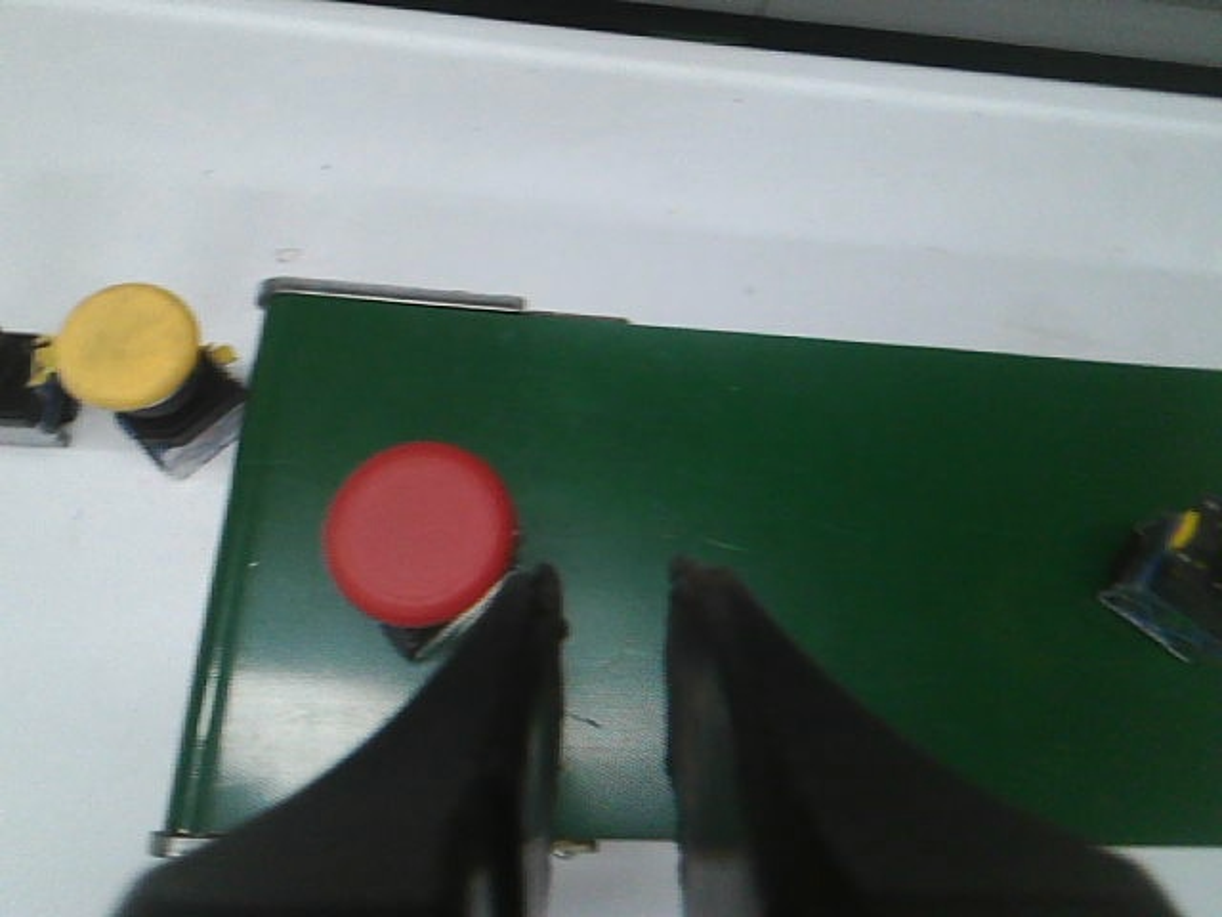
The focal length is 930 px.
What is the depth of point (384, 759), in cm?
7.4
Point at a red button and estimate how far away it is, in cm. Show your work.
Position in the image: (422, 524)
Edge pixels: (352, 600), (487, 465)
Size in pixels = sqrt((487 - 352)**2 + (600 - 465)**2) = 191 px
Real size ~ 4.3 cm
Distance from the camera = focal length * real size / size in pixels = 930 * 4.3 / 191 = 20.9 cm
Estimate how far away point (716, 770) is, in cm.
9.0
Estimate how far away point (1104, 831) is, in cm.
26.1
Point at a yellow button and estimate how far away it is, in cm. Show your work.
Position in the image: (128, 342)
Edge pixels: (127, 285), (127, 409)
Size in pixels = 409 - 285 = 124 px
Real size ~ 3.6 cm
Distance from the camera = focal length * real size / size in pixels = 930 * 3.6 / 124 = 27.0 cm
